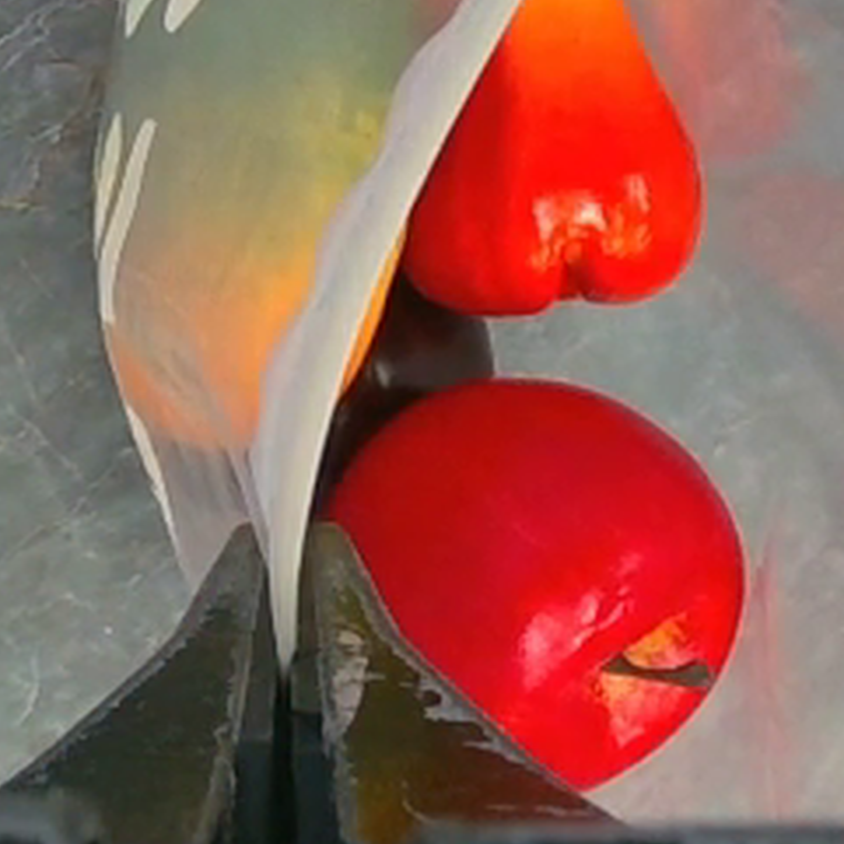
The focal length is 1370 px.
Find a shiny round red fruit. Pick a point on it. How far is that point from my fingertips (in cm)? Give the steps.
Where the fingertips would meet: pixel (287, 545), depth ~ 14.9 cm
Shiny round red fruit: pixel (548, 548), depth ~ 23.9 cm
Forward = object depth - fingertip depth = 23.9 - 14.9 = 9.0 cm
Right of the fingertips ~ 4.4 cm
Down from the fingertips ~ 1.2 cm
Straight-line distance = sqrt(forward**2 + right**2 + down**2) = sqrt(9.0**2 + 4.4**2 + 1.2**2) = 10.1 cm
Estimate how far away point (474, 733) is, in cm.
9.0
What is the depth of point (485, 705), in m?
0.235
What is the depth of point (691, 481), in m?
0.254
